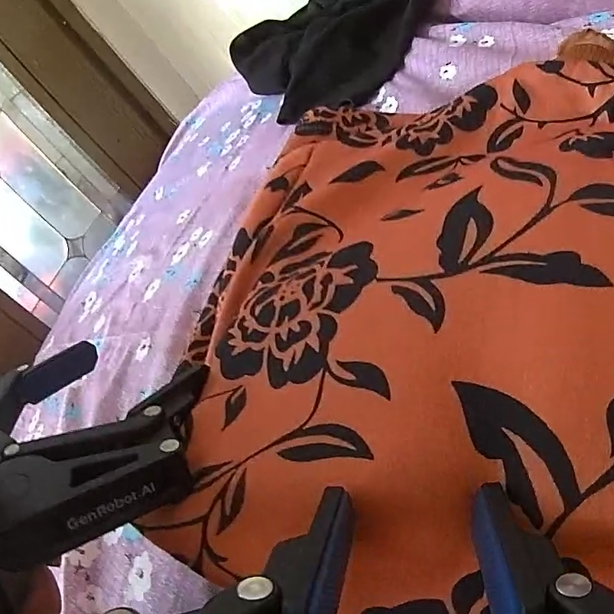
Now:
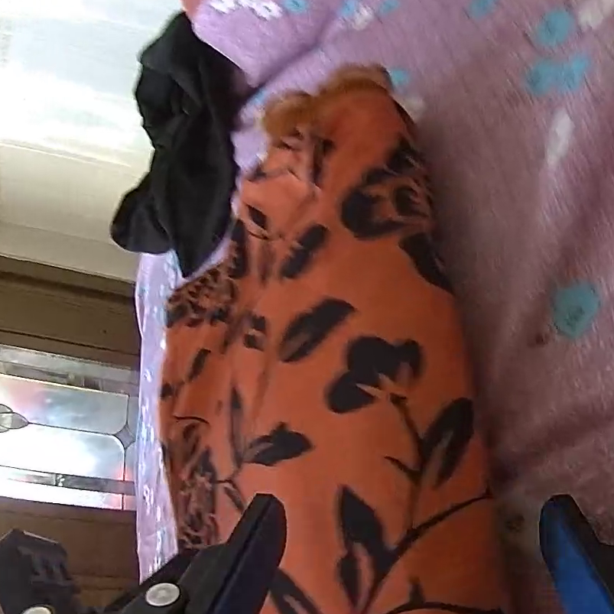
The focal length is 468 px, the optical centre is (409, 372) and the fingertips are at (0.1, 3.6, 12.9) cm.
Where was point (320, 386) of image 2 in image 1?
out of view
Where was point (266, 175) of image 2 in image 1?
[561, 74]
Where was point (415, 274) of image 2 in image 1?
out of view
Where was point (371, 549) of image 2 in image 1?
out of view
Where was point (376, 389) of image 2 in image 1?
out of view
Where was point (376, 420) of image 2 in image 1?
out of view
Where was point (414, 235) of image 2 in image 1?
out of view
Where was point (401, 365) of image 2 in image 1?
out of view
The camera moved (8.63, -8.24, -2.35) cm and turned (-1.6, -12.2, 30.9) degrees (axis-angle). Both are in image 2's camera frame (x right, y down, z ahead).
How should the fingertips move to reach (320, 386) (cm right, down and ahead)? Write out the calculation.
In image 1: out of view, so can't triangulate
Depth by eye ≈ 13.5 cm
Right of the camera = (x - centre x) · depth / focal length = (320 - 409) · 13.5 / 468 = -2.6 cm
Down from the camera = (y - centre y) · depth / focal length = (386 - 372) · 13.5 / 468 = 0.4 cm
From the fingertips = (right, down, depth) - fingertips = (-2.6, 0.4, 13.5) - (0.1, 3.6, 12.9) = (-2.7, -3.2, 0.6) cm
Between the fingers? no
